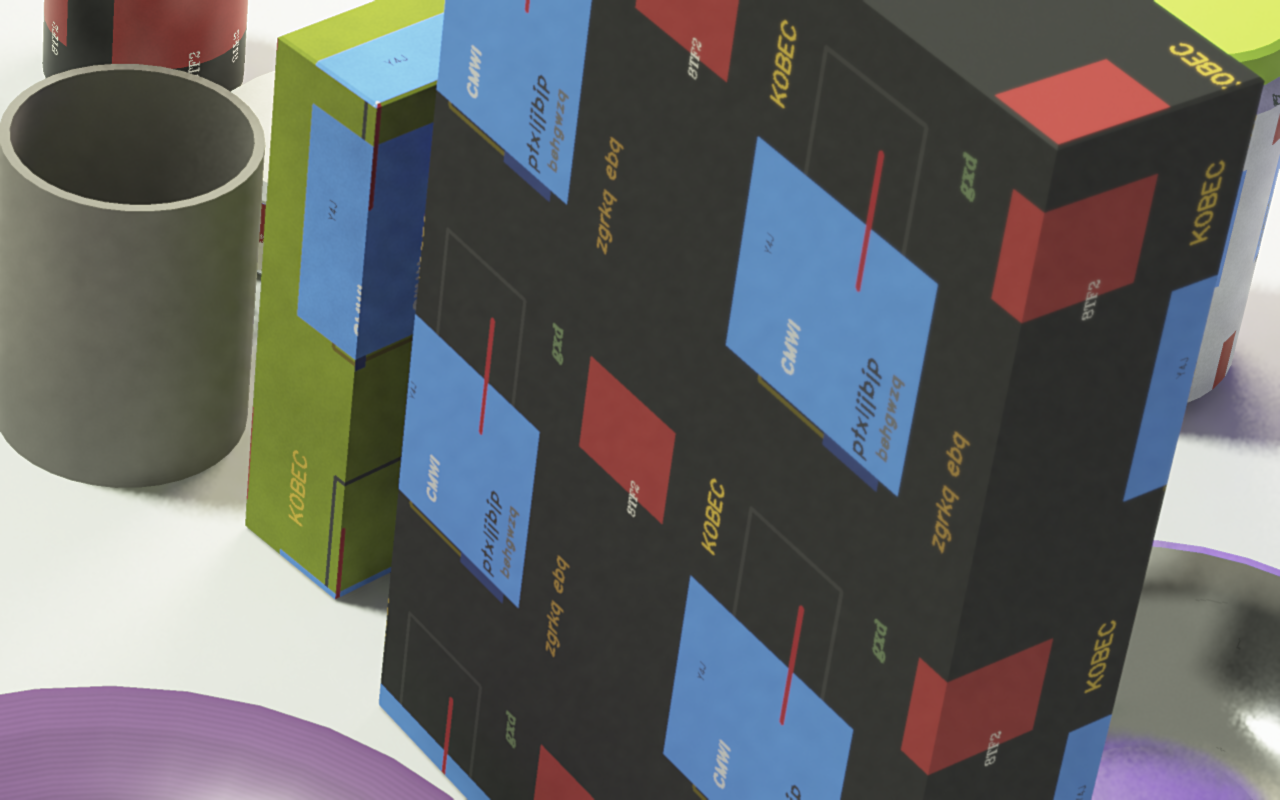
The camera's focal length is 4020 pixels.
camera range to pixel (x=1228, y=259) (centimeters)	121.4
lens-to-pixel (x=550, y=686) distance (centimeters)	101.9
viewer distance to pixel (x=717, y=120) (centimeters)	88.6
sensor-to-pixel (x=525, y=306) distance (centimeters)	97.5
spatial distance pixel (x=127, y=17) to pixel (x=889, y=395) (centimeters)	48.5
